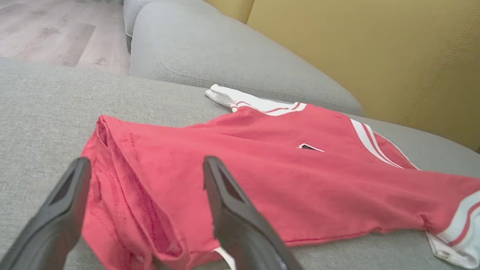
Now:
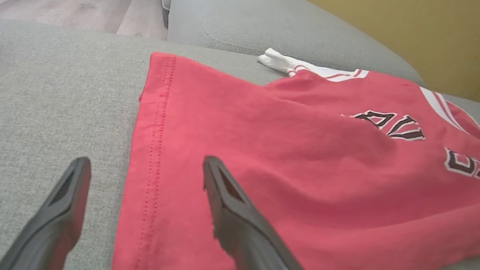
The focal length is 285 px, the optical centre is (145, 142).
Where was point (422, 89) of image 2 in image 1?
[352, 121]
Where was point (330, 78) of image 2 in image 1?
[269, 112]
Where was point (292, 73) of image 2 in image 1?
[234, 109]
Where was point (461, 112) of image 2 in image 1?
[387, 143]
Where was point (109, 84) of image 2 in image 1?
[53, 124]
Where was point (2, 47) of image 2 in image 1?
out of view
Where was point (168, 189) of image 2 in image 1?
[98, 242]
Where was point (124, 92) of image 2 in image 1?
[68, 133]
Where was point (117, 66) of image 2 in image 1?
[64, 104]
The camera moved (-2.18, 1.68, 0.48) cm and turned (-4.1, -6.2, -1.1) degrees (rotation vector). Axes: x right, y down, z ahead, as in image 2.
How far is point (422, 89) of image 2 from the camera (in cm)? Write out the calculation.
Same point in image 1: (352, 121)
Lens distortion: too large to triangulate
Estimated depth ≈ 30.8 cm
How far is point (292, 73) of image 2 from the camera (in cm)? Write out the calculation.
Same point in image 1: (234, 109)
Lens distortion: small
Without the rotation = (234, 109) rotated by (4.1, 6.2, 1.1) degrees = (271, 88)
Shift in x = 271 - 292 = -21 px
Pixels from centre = 271 - 145 = 126 px
Depth = (focal length * move right - pixels from centre * move ahead) / shift = (285 * (-2.18) - 126 * 0.48) / (-21) = (-621.3 - 60.48) / (-21) = -681.78 / (-21) = 32.5 cm
